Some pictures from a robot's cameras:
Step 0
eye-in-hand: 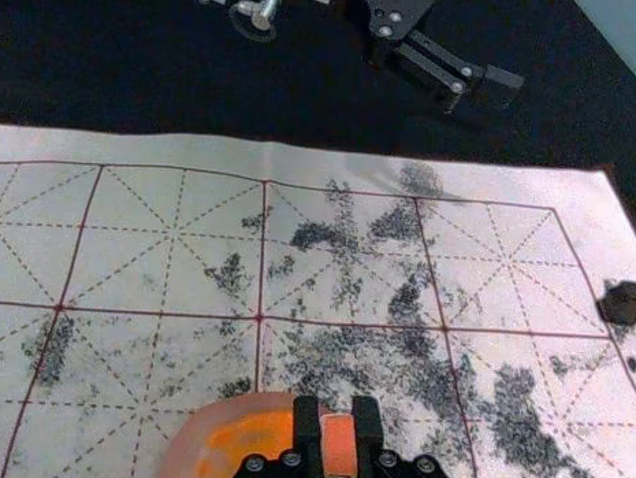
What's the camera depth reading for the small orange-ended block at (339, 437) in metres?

0.154 m

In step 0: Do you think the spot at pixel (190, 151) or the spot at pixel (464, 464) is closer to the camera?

the spot at pixel (464, 464)

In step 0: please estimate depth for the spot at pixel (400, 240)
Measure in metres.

0.325 m

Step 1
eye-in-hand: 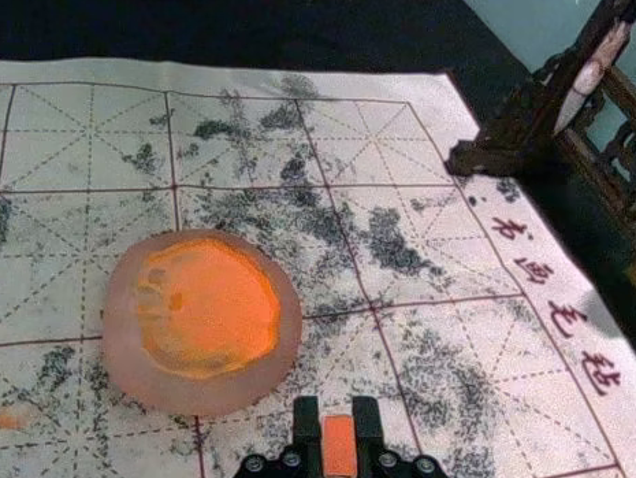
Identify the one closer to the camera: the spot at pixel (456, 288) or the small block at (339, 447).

the small block at (339, 447)

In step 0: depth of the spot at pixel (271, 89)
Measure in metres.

0.405 m

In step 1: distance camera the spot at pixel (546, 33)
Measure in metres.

0.510 m

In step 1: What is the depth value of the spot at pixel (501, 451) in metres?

0.254 m

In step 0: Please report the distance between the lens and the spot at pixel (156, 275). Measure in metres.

0.281 m

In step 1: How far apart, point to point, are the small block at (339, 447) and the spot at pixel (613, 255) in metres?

0.292 m

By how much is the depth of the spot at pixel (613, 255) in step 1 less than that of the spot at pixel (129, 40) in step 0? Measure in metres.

0.057 m

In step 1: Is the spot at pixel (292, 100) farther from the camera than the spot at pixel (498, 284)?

yes

